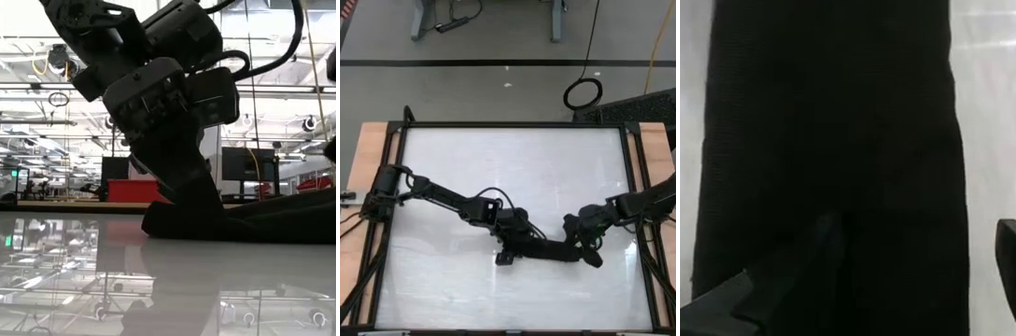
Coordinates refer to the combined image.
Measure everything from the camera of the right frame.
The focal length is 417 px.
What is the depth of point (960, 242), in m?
0.113
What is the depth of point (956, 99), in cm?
12.3
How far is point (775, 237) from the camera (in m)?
0.103
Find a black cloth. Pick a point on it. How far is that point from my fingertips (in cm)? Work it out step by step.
Where the fingertips would meet: pixel (918, 246), depth ≈ 11.0 cm
Black cloth: pixel (832, 131), depth ≈ 11.0 cm
Ahead = object depth − fingertip depth = 11.0 − 11.0 = 0.0 cm
Right of the fingertips ≈ -2.3 cm
Down from the fingertips ≈ -3.0 cm
Straight-line distance = √(ahead² + right² + down²) = √(0.0² + (-2.3)² + (-3.0)²) = 3.8 cm
